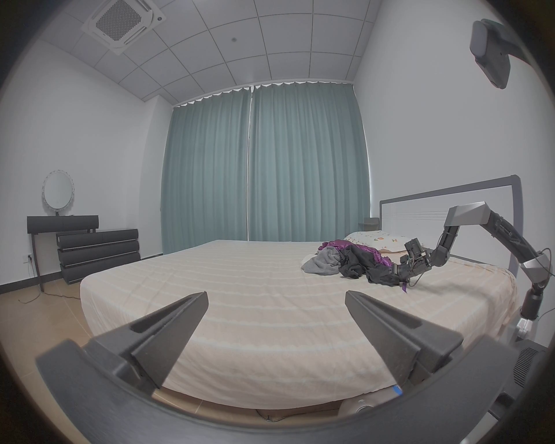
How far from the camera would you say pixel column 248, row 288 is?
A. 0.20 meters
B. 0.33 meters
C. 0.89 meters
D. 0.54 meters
D
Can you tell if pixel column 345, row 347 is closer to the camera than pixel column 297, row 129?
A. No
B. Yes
B
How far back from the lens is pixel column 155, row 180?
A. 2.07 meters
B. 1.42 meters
A
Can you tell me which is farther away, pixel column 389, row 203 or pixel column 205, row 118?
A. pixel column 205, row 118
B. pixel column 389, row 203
A
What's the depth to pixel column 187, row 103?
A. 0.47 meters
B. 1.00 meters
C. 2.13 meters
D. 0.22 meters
C
